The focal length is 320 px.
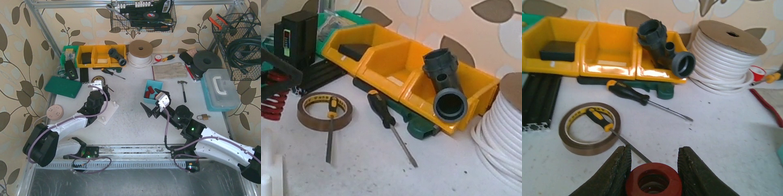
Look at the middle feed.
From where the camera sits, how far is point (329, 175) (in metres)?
0.45

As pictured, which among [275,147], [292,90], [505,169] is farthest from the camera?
[292,90]

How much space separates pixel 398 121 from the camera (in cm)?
59.9

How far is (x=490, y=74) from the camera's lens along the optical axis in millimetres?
672

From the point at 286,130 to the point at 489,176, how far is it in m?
0.33

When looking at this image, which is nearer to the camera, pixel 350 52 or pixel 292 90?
pixel 292 90

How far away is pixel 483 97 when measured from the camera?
2.022ft

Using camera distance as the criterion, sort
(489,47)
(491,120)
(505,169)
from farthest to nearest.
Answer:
(489,47) → (491,120) → (505,169)

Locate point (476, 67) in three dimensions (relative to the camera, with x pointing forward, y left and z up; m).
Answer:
(0.687, -0.181, 0.066)

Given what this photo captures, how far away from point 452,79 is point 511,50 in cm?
15.1

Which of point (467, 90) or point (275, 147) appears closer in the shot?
point (275, 147)

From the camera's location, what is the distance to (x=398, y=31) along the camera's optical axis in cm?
78.6

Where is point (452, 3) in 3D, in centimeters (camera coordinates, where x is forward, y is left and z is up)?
(67.4, -12.9, 20.3)

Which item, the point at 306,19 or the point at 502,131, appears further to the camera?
the point at 306,19

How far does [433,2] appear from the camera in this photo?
701 millimetres

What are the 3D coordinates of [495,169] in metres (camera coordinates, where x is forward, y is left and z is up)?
(0.525, -0.164, -0.113)

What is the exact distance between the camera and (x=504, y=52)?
639 millimetres

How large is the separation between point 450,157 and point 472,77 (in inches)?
8.16

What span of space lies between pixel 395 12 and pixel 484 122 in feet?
1.19

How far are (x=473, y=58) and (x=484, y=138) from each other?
0.674 ft

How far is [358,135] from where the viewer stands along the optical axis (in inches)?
21.36

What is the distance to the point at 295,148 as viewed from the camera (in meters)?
0.48

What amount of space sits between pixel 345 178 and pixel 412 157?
0.12 meters
